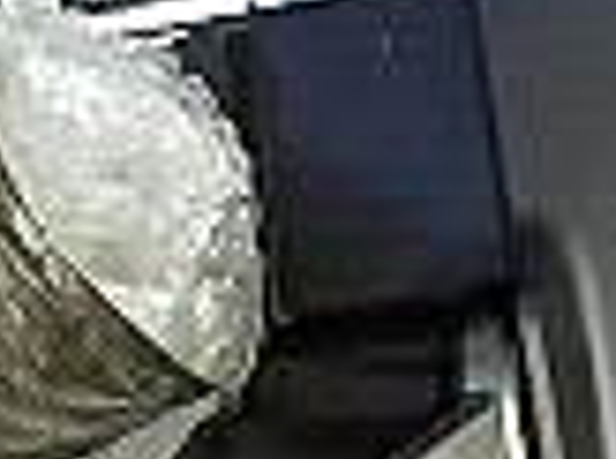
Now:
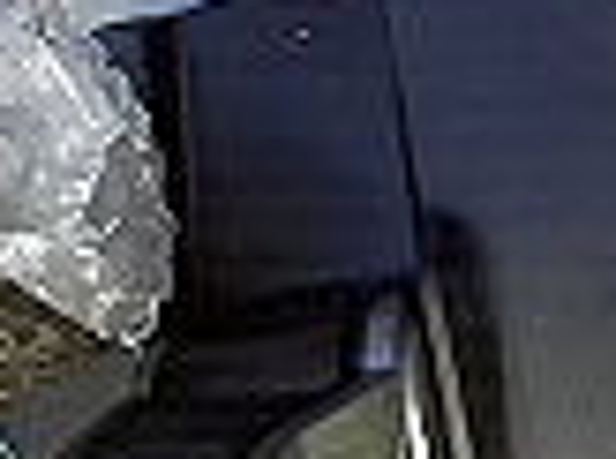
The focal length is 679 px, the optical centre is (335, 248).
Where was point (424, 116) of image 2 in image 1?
[517, 133]
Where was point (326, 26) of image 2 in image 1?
[410, 34]
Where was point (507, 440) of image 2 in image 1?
out of view
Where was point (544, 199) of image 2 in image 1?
out of view
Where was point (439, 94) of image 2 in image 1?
[533, 110]
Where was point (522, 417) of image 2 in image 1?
[615, 444]
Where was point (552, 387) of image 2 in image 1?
out of view
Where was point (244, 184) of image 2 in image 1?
[323, 196]
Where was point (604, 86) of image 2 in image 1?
out of view
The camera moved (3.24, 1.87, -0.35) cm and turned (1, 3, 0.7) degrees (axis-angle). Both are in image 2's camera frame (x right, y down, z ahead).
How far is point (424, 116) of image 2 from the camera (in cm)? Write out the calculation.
Same point in image 1: (517, 133)
Lens distortion: small
Corrected for the turn = (517, 133) rotated by (-1, -3, -0.7) degrees = (478, 145)
Shift in x = 478 − 424 = 54 px
Pixels from centre = 478 − 335 = 143 px
Depth = (focal length × move right − pixels from centre × move ahead) ÷ shift = (679 × 3.24 − 143 × (-0.35)) ÷ 54 = (2199.96 − (-50.05)) ÷ 54 = 2250.01 ÷ 54 = 41.7 cm
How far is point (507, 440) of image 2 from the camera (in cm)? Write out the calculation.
Same point in image 1: out of view, so can't triangulate
Depth ≈ 40.3 cm
